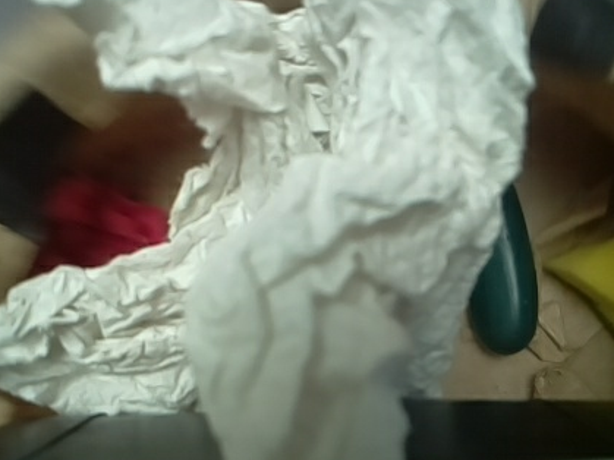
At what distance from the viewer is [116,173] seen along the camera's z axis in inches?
8.18

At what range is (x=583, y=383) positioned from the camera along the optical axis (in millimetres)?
187

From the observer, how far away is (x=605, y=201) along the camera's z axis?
0.181 metres

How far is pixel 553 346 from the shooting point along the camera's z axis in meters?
0.190

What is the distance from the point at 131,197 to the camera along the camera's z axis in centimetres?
20.9

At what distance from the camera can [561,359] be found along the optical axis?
0.189 m

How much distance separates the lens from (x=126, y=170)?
209 millimetres

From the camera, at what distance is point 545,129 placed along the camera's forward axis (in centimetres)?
18.9
